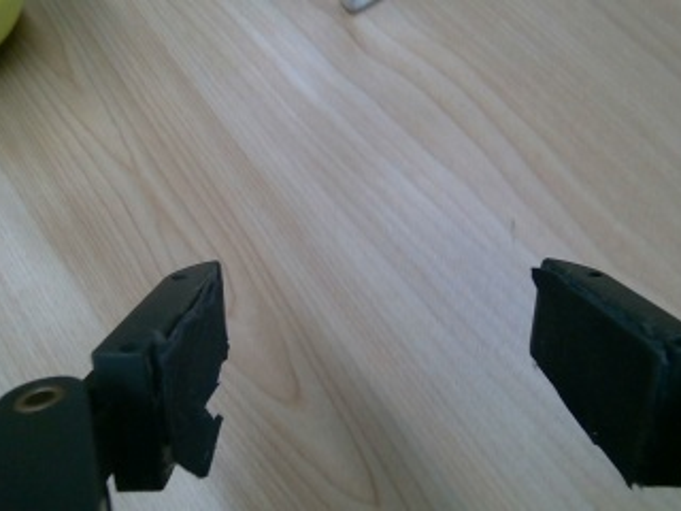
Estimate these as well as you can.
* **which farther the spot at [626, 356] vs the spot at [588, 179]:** spot at [588, 179]
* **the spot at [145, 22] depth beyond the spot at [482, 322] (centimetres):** 3.1
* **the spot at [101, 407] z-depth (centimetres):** 6.5
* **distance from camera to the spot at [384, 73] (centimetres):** 19.5
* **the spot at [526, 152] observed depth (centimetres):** 18.8
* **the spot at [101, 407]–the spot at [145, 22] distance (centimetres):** 18.5
